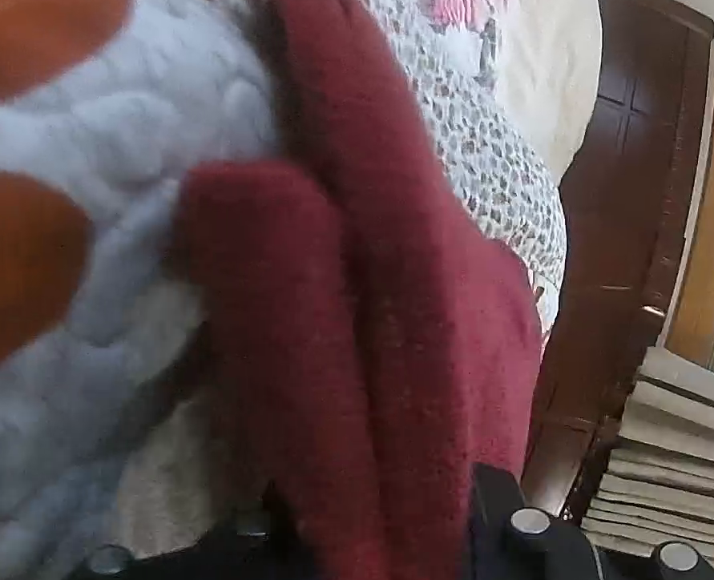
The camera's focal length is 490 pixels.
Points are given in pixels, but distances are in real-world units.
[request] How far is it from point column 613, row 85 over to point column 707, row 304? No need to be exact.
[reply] They're about 66 cm apart.
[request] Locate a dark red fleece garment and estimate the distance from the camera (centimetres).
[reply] column 392, row 318, 9 cm
